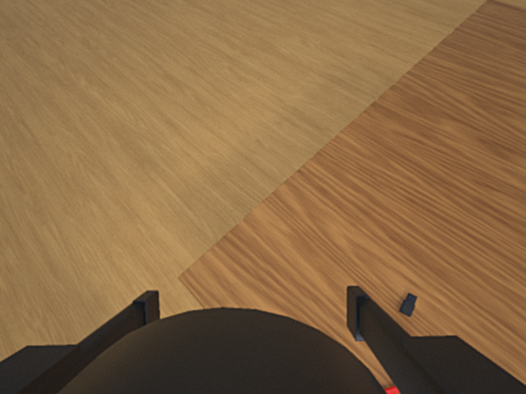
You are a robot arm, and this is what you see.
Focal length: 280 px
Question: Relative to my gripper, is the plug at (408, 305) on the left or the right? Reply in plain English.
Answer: With the gripper as reference, the plug at (408, 305) sits to the right.

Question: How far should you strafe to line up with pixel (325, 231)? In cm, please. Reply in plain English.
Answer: The lateral shift required before the jaws line up with pixel (325, 231) is 9.9cm right.

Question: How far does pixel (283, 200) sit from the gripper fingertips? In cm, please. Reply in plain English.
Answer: The Euclidean distance from the gripper fingertips to pixel (283, 200) is 33.8cm.

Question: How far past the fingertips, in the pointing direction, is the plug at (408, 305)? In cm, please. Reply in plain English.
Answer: For the fingertips to be even with the plug at (408, 305), the arm must advance 21.0cm.

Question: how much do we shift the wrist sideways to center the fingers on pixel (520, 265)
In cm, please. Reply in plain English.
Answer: To be in line with pixel (520, 265), the fingertips should slide 35.7cm right.

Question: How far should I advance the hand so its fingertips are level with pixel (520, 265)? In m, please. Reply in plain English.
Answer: The gripper's remaining advance to be level with pixel (520, 265) is 0.224m.

